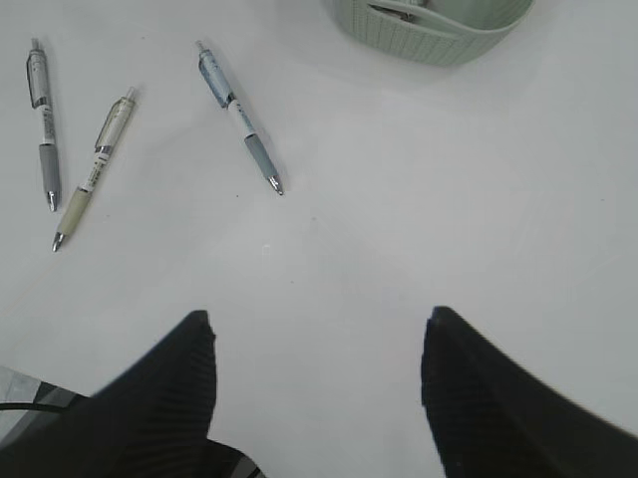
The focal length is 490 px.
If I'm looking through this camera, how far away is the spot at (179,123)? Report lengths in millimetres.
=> about 417 mm
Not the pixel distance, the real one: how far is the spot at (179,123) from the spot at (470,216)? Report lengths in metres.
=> about 0.257 m
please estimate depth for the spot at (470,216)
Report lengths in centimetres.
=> about 41.0 cm
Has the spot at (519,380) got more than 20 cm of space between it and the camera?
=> no
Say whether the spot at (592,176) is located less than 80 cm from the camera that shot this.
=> yes
